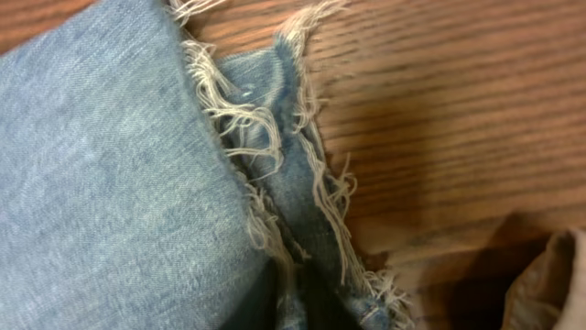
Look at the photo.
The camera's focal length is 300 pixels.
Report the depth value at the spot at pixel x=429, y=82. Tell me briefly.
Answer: It's roughly 0.094 m from the lens.
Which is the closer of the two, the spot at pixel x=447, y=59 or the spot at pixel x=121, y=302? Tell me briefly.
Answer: I'd say the spot at pixel x=447, y=59.
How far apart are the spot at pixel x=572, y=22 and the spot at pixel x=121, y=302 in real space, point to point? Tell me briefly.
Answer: 0.179 m or so.
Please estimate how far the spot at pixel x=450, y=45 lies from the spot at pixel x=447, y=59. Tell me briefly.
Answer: About 0.004 m.
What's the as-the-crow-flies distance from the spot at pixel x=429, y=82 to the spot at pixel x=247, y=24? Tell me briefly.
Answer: Just about 0.063 m.
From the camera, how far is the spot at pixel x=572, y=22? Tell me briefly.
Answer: Maybe 0.086 m.
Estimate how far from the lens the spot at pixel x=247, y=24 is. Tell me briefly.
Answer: 0.100 m, roughly.
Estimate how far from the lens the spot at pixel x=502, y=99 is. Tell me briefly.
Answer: Estimated at 0.092 m.
